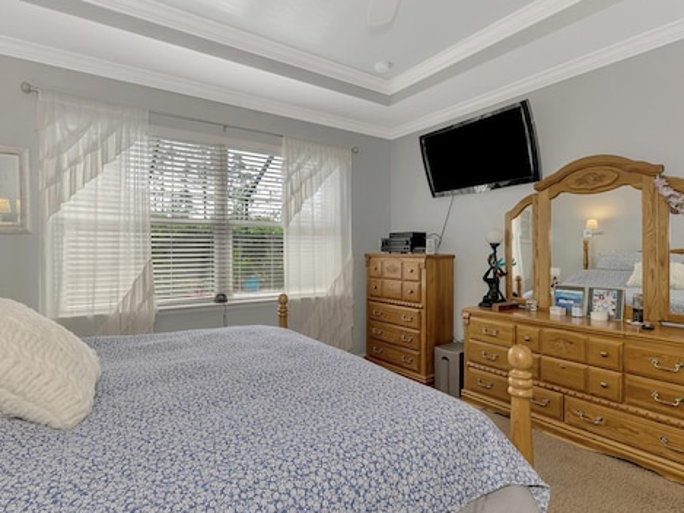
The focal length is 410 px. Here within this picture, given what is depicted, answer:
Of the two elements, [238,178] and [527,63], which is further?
[238,178]

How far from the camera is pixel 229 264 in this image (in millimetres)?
3588

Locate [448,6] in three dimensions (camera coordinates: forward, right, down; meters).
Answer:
(2.55, 0.67, -1.59)

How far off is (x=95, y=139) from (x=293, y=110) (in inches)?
68.2

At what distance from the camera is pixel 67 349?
124 cm

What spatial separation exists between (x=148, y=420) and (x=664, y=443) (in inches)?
103

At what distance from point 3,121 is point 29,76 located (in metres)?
0.36

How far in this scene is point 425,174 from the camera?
13.8ft

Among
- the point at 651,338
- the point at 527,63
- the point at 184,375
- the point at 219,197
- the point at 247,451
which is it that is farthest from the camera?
the point at 219,197

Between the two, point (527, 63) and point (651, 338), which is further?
point (527, 63)

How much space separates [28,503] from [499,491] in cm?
121

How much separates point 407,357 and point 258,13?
10.1 ft

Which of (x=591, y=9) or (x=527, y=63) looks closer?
(x=591, y=9)

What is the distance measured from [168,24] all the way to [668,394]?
145 inches

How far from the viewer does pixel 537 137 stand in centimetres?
326

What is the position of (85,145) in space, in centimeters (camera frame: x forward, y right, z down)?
(282, -187, -81)

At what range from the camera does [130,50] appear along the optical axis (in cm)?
267

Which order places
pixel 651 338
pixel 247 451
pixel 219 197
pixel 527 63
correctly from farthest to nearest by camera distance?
1. pixel 219 197
2. pixel 527 63
3. pixel 651 338
4. pixel 247 451

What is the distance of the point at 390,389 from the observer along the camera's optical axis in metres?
1.46

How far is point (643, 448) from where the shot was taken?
2.40 metres

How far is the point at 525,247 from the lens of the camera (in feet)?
11.0

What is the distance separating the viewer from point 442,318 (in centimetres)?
385

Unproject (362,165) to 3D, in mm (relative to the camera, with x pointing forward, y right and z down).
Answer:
(4380, 211, -993)
